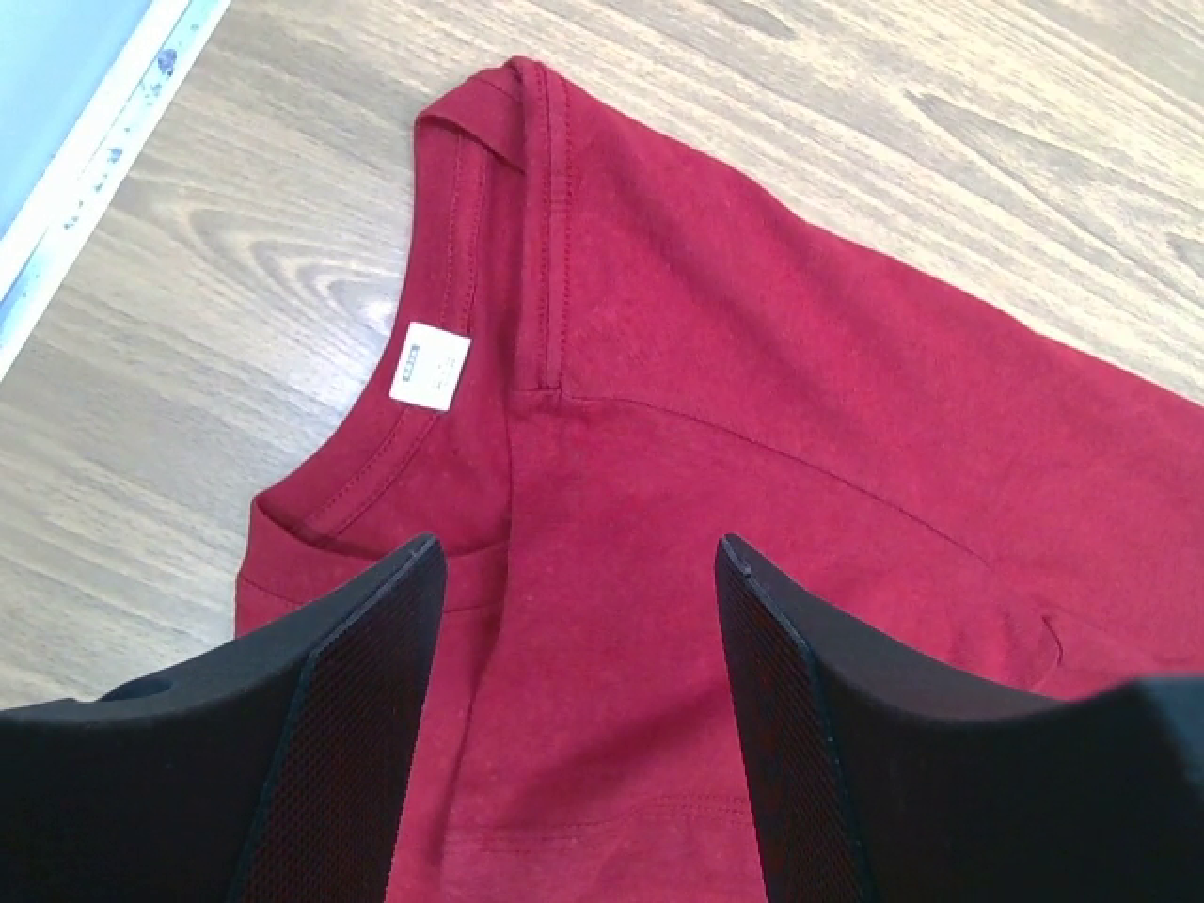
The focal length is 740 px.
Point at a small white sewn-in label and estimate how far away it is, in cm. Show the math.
Position in the image: (424, 380)
Edges: (417, 404), (441, 329)
Span in pixels = sqrt((441 - 417)^2 + (404 - 329)^2) = 79 px
Real span ≈ 2.7 cm
Distance from the camera = focal length * real span / span in pixels = 740 * 2.7 / 79 = 25.3 cm
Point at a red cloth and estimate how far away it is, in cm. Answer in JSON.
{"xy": [697, 367], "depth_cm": 25.9}
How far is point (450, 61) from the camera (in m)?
0.259
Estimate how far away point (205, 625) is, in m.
0.240
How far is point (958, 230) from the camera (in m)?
0.282
